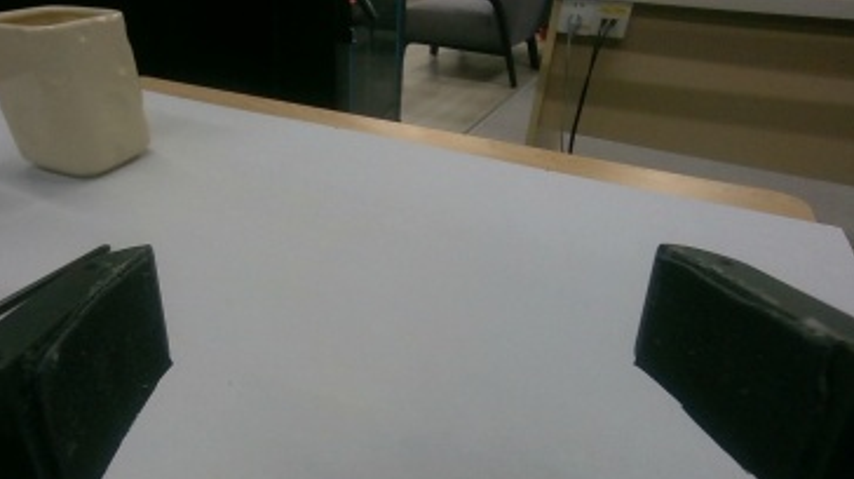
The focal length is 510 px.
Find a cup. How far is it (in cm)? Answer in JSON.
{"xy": [57, 57], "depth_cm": 34.2}
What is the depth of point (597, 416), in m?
0.213
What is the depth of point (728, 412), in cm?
7.7
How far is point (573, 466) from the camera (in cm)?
19.3
